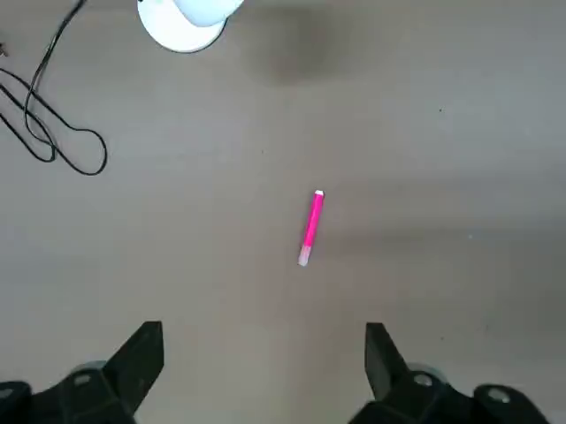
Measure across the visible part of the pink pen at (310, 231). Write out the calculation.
Physical size ≈ 13.3 cm
Endpoints: (302, 265), (320, 190)
Apparent size = √((320 − 302)² + (265 − 190)²) = 77 px
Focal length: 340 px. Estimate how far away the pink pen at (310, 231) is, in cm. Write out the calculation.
Distance = focal length × physical size ÷ apparent size = 340 × 13.3 ÷ 77 = 58.7 cm
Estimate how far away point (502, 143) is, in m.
0.566
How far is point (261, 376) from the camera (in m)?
0.639
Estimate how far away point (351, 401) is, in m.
0.645
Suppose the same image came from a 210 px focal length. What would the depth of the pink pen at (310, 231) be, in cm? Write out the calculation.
Distance = focal length × physical size ÷ apparent size = 210 × 13.3 ÷ 77 = 36.3 cm
